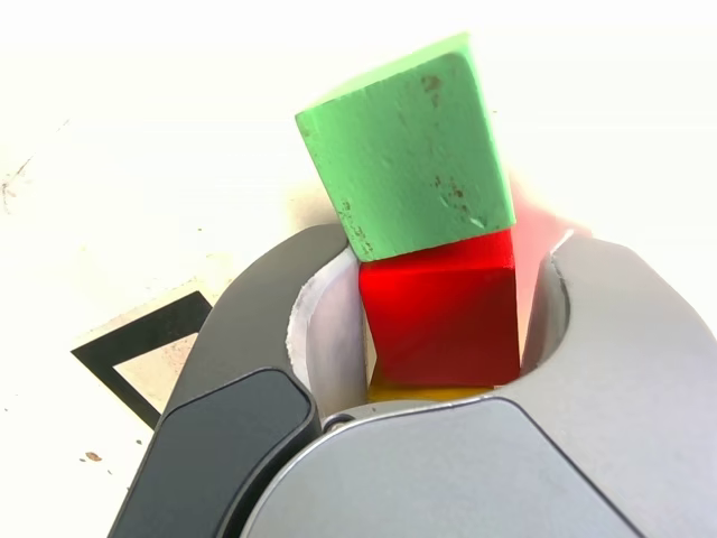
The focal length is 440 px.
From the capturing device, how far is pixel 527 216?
0.14 metres

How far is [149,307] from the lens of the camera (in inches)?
7.98

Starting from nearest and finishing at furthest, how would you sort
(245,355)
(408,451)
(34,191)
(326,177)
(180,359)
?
(408,451)
(245,355)
(326,177)
(34,191)
(180,359)

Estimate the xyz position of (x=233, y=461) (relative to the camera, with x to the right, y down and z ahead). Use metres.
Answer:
(-0.017, 0.027, 0.061)

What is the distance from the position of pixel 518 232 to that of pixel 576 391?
88 millimetres

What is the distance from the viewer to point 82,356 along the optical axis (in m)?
0.24

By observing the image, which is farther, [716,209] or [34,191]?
[34,191]

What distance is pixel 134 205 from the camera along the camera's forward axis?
0.564ft

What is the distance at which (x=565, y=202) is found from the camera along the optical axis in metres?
0.13

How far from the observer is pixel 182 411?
0.07m

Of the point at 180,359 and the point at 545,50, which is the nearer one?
the point at 545,50

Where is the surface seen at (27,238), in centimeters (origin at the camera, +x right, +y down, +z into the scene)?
(-14.9, -1.4, 19.7)

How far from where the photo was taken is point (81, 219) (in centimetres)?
18.3

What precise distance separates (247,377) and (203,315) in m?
0.13

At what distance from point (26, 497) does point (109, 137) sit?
36.4 cm

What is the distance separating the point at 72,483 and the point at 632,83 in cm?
41.6

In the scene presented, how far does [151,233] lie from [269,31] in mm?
95

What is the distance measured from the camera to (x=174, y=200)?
0.17m

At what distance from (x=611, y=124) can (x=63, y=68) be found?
0.572 feet

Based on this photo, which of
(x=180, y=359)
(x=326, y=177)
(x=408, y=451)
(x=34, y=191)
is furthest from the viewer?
(x=180, y=359)

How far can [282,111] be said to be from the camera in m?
0.14

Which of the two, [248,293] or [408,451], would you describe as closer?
[408,451]

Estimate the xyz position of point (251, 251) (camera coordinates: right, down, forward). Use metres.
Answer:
(-0.040, -0.007, 0.171)
